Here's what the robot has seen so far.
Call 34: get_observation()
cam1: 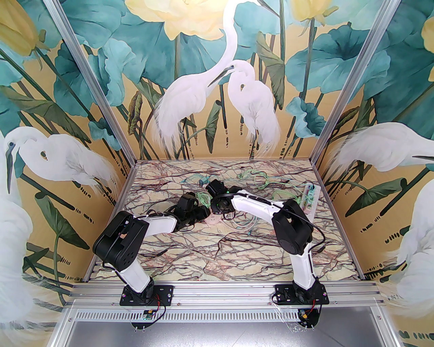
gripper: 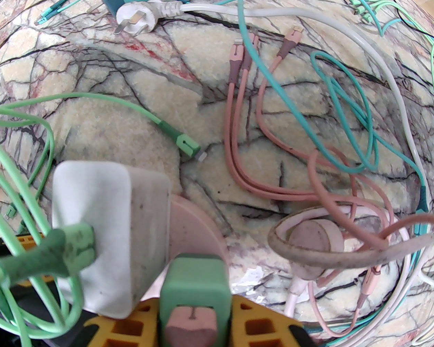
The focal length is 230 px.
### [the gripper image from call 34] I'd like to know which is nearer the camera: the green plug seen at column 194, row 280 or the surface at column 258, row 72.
green plug seen at column 194, row 280

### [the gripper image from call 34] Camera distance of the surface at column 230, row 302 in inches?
2.6

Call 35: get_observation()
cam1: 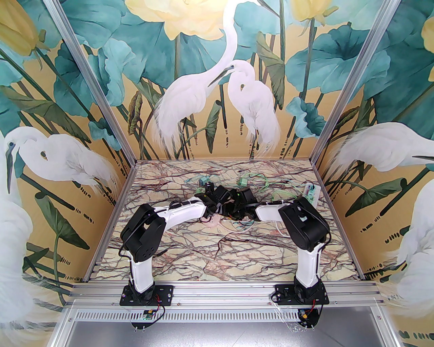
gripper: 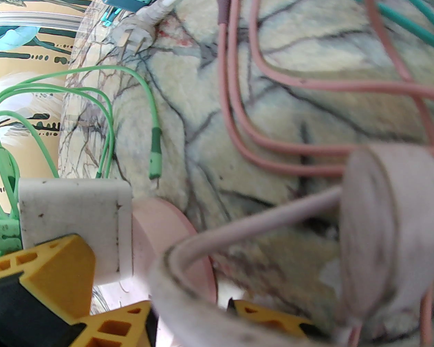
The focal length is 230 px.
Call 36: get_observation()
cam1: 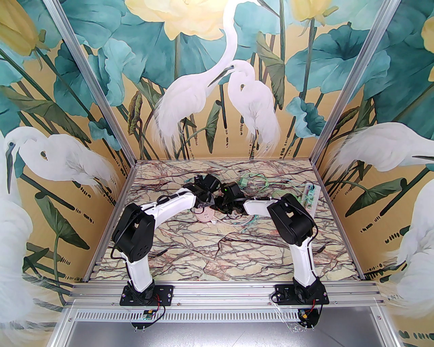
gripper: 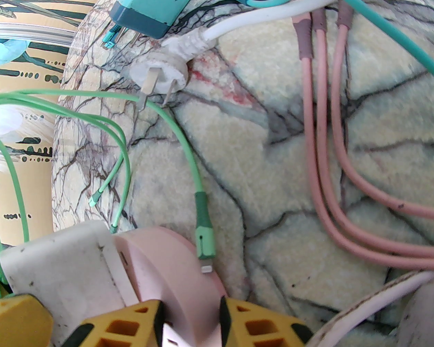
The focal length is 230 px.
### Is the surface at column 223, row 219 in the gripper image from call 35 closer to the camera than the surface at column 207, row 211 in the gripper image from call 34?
Yes

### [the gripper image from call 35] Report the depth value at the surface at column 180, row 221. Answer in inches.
4.5

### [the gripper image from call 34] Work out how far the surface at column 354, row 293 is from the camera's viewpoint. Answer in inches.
5.5

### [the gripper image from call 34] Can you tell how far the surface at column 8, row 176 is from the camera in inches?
6.1

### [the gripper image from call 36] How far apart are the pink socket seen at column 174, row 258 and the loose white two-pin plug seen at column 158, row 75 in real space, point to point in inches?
3.5

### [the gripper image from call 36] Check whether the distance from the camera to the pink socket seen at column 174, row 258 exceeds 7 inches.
No

